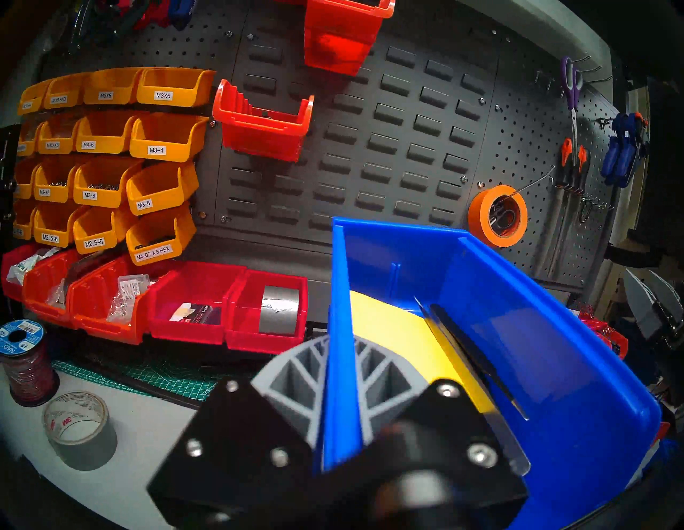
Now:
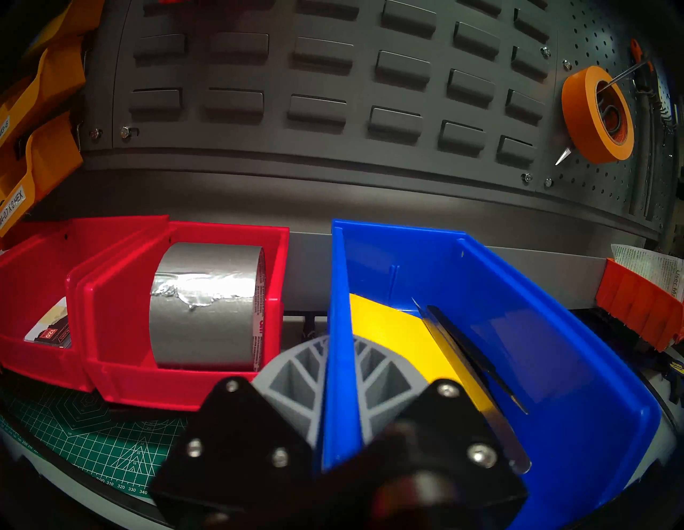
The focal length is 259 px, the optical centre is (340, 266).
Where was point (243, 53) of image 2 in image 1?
[289, 188]
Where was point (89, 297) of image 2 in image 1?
[233, 305]
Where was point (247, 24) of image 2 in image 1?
[292, 173]
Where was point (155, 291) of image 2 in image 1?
[263, 304]
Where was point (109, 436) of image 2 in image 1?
[198, 380]
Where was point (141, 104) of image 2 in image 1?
[234, 207]
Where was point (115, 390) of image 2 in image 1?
[236, 343]
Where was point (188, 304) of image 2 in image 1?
[275, 310]
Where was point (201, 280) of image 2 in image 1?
[279, 302]
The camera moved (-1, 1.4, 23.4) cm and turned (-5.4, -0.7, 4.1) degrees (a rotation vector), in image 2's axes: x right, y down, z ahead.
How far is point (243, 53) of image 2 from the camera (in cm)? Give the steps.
Same point in image 1: (289, 188)
Lens distortion: too large to triangulate
Estimated depth ≈ 19.4 cm
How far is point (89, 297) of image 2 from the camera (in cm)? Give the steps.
Same point in image 1: (233, 305)
Lens distortion: too large to triangulate
Estimated depth ≈ 10.9 cm
